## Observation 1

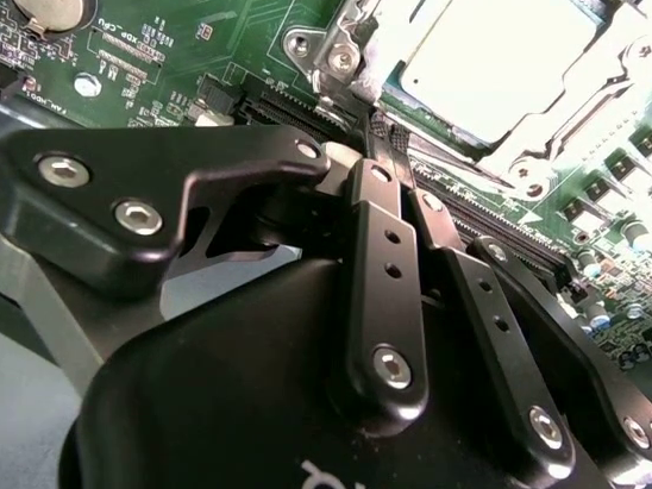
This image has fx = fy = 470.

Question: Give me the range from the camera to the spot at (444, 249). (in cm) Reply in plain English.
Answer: Relative to the camera, the spot at (444, 249) sits at a depth of 11.2 centimetres.

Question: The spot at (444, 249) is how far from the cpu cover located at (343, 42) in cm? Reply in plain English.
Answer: Straight-line distance, the cpu cover located at (343, 42) to the spot at (444, 249): 6.5 centimetres.

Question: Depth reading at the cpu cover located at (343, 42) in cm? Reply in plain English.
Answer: Along the camera's viewing axis, the cpu cover located at (343, 42) is 13.2 centimetres out.

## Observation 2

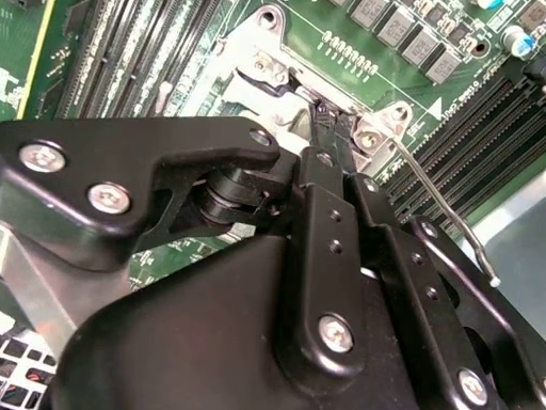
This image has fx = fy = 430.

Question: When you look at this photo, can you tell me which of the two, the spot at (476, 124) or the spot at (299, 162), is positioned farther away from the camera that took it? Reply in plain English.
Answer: Ranking the spot at (476, 124) and the spot at (299, 162) by depth, the farther comes out as the spot at (476, 124).

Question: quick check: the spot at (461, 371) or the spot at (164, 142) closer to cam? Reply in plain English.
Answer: Comparing how far the spot at (461, 371) and the spot at (164, 142) are from the camera, the nearer is the spot at (461, 371).

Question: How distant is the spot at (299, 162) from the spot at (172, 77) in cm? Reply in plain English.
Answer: The segment joining the spot at (172, 77) and the spot at (299, 162) has a length of 5.8 centimetres.

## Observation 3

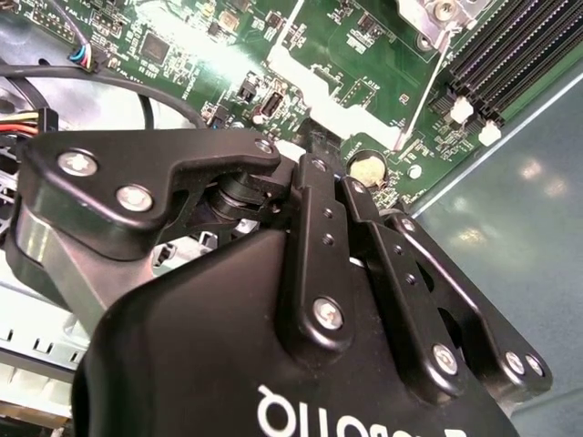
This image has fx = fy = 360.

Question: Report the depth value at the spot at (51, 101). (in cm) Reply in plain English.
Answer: Relative to the camera, the spot at (51, 101) sits at a depth of 20.0 centimetres.

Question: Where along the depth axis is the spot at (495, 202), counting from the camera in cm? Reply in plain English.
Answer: The camera sees the spot at (495, 202) at a depth of 17.9 centimetres.

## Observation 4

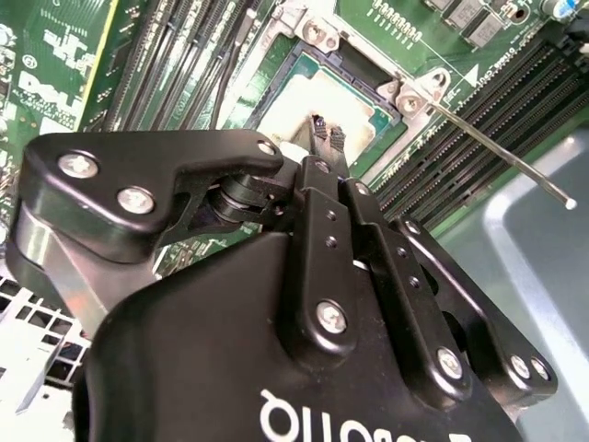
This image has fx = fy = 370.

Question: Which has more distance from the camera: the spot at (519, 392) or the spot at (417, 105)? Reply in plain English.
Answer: Comparing the spot at (417, 105) with the spot at (519, 392), the object at greater depth is the spot at (417, 105).

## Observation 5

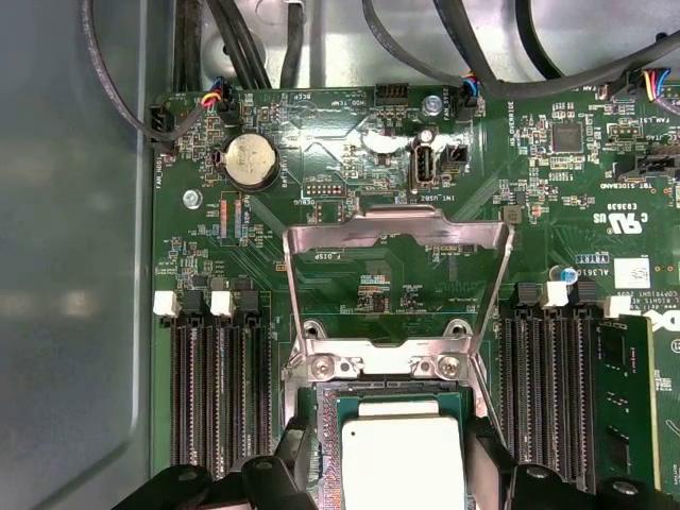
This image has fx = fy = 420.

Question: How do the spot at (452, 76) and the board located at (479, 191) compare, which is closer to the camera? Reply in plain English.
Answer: Between the spot at (452, 76) and the board located at (479, 191), the one closer to the camera is the spot at (452, 76).

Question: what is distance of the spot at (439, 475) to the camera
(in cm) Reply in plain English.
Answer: From the lens, the spot at (439, 475) is about 14.6 centimetres away.

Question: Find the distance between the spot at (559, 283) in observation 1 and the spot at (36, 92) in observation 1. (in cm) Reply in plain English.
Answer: The 3D distance between the spot at (559, 283) in observation 1 and the spot at (36, 92) in observation 1 comes to 19.9 centimetres.

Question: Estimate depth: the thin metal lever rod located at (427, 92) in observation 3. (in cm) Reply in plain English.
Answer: Relative to the camera, the thin metal lever rod located at (427, 92) in observation 3 sits at a depth of 17.4 centimetres.

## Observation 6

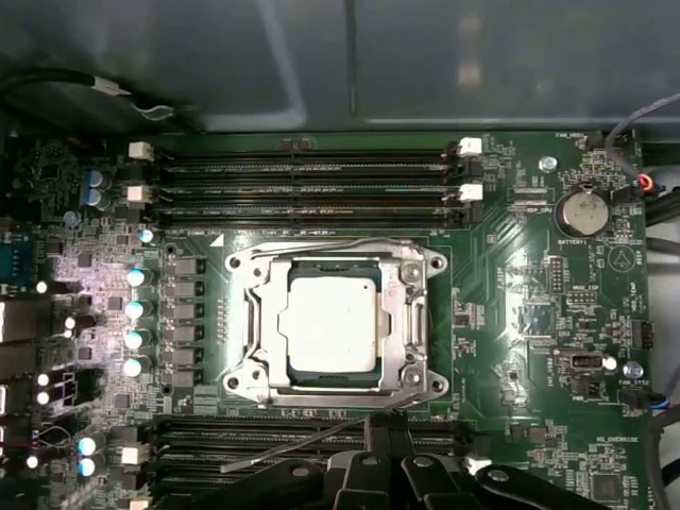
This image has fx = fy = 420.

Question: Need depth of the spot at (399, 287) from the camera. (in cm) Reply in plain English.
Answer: Measured from the camera, the spot at (399, 287) is 18.7 centimetres away.

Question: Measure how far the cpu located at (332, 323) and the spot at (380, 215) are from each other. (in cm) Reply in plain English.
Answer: The 3D distance between the cpu located at (332, 323) and the spot at (380, 215) comes to 5.5 centimetres.

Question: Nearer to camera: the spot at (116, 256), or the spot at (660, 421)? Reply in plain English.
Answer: Of the two, the spot at (116, 256) and the spot at (660, 421), the one nearest the camera is the spot at (660, 421).

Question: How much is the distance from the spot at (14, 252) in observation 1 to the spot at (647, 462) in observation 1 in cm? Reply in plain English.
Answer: Measured point to point, the spot at (14, 252) in observation 1 and the spot at (647, 462) in observation 1 are 11.7 centimetres apart.

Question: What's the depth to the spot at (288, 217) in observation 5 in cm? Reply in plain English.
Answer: The depth of the spot at (288, 217) in observation 5 is 16.4 centimetres.

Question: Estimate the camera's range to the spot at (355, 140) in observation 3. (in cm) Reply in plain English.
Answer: The range from the camera to the spot at (355, 140) in observation 3 is 19.3 centimetres.

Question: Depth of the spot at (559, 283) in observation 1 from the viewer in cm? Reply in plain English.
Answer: The spot at (559, 283) in observation 1 has a depth from the camera of 18.2 centimetres.

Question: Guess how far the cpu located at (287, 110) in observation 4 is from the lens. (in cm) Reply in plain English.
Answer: The depth at the cpu located at (287, 110) in observation 4 is 14.7 centimetres.

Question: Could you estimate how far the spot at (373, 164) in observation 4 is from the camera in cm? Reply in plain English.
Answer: Seen from the camera, the spot at (373, 164) in observation 4 lies at a depth of 16.6 centimetres.

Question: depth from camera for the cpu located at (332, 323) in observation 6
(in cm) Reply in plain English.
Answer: The z-distance from the camera to the cpu located at (332, 323) in observation 6 is 18.8 centimetres.

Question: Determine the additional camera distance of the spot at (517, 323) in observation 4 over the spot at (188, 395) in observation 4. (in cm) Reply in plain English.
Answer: Measured from the camera, the spot at (517, 323) in observation 4 sits behind the spot at (188, 395) in observation 4 by 8.6 centimetres.

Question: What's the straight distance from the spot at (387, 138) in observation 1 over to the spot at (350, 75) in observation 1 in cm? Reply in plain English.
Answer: The spot at (387, 138) in observation 1 and the spot at (350, 75) in observation 1 are 2.2 centimetres apart.

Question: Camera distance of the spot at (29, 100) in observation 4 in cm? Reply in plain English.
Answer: In camera coordinates, the spot at (29, 100) in observation 4 has a depth of 15.6 centimetres.

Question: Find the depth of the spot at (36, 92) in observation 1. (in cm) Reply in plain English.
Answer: In camera coordinates, the spot at (36, 92) in observation 1 has a depth of 15.5 centimetres.

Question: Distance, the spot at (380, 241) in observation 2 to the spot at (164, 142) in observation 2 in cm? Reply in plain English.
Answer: The real-world distance between the spot at (380, 241) in observation 2 and the spot at (164, 142) in observation 2 is approximately 5.8 centimetres.

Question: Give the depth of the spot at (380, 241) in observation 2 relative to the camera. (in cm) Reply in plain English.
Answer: The estimated depth of the spot at (380, 241) in observation 2 from the camera is 10.7 centimetres.

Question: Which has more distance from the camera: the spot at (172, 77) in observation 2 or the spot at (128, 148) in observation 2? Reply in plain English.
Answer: Out of the spot at (128, 148) in observation 2 and the spot at (172, 77) in observation 2, the one further from the camera is the spot at (172, 77) in observation 2.

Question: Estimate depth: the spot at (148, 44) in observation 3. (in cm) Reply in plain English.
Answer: The distance from the camera to the spot at (148, 44) in observation 3 is 16.6 centimetres.

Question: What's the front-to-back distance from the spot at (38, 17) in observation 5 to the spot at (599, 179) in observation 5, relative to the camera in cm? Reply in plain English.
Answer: Seen from the camera, the spot at (599, 179) in observation 5 lies further off than the spot at (38, 17) in observation 5 by about 5.2 centimetres.

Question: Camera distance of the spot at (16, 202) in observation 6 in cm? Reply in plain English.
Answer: The camera is separated from the spot at (16, 202) in observation 6 by 19.4 centimetres.

